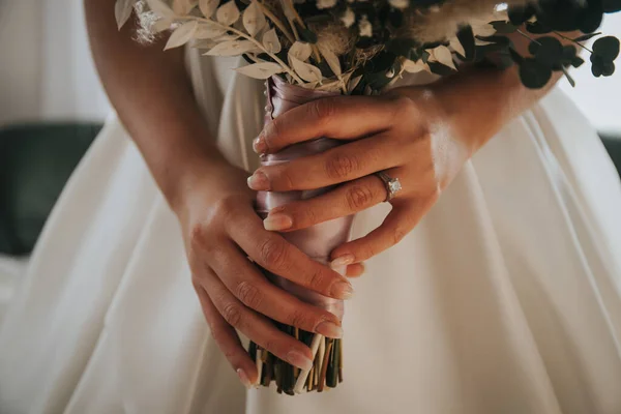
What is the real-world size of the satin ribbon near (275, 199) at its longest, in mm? 168mm
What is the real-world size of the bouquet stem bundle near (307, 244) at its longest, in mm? 226mm
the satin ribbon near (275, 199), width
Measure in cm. 5.7cm
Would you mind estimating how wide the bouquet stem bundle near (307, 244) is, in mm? 66mm
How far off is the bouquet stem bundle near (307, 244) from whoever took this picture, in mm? 526mm
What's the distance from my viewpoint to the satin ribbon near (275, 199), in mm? 528mm
